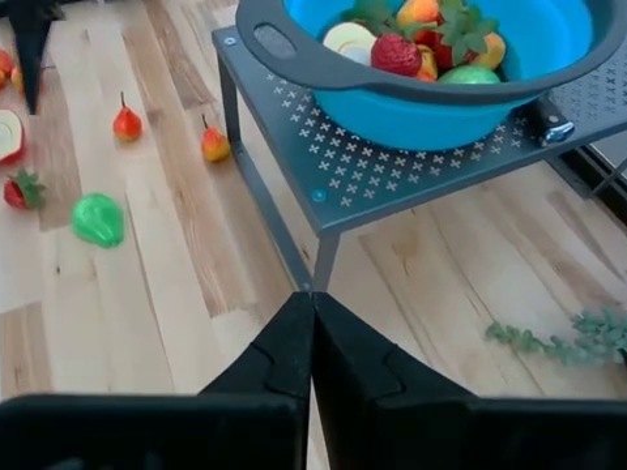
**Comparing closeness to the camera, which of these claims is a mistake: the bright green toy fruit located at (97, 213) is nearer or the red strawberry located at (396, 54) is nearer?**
the bright green toy fruit is nearer

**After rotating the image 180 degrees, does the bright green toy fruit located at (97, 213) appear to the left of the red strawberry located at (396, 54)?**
no

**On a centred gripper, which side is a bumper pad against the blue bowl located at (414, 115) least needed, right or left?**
left

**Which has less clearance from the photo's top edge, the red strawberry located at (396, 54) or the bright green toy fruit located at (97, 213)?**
the red strawberry

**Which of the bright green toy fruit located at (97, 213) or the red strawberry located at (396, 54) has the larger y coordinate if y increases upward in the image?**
the red strawberry

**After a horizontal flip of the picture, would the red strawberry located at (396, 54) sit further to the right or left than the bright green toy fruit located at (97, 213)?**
left

